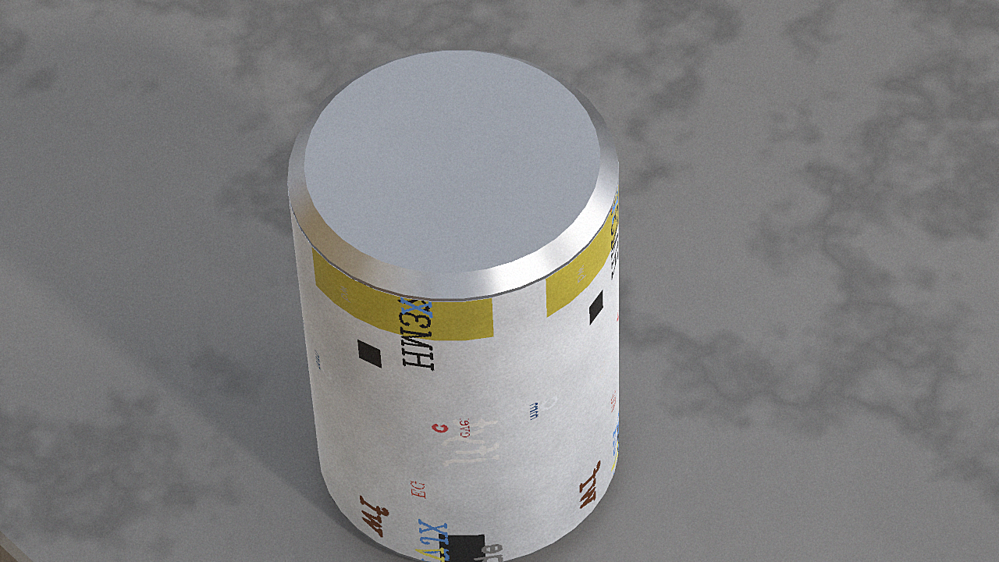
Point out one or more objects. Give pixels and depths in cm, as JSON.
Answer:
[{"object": "can", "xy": [460, 303], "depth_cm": 74.2}]

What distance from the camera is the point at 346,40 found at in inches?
36.85

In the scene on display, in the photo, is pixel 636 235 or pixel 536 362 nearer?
pixel 536 362

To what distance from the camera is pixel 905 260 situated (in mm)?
881

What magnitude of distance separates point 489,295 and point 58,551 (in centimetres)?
15.1

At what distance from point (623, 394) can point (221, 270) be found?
0.11 meters

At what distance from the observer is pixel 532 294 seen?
74.7cm

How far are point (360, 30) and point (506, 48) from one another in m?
0.04

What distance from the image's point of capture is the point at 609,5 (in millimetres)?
942

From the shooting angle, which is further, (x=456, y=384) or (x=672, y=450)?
(x=672, y=450)

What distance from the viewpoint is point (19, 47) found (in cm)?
93.8

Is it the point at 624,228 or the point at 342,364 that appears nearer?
the point at 342,364

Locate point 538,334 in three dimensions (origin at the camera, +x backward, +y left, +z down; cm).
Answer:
(-75.8, -0.9, 1.2)

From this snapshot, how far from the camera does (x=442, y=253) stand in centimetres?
74.4

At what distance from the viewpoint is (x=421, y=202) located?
753 mm

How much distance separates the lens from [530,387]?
771 millimetres

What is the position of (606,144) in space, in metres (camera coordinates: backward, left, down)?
(-0.765, -0.024, -0.030)

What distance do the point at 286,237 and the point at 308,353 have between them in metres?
0.10
